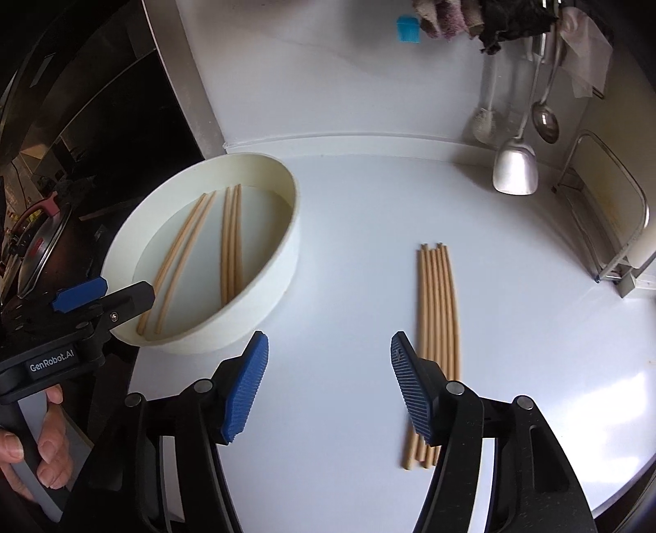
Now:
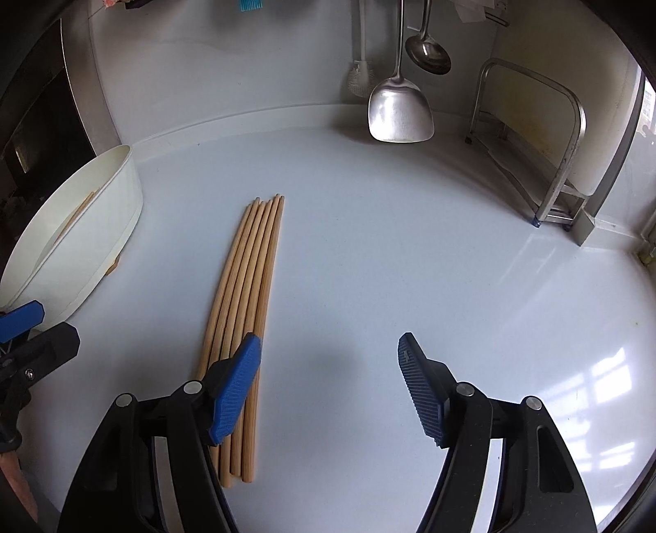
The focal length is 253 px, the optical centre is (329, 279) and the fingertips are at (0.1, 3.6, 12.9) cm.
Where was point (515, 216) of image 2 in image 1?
[583, 272]
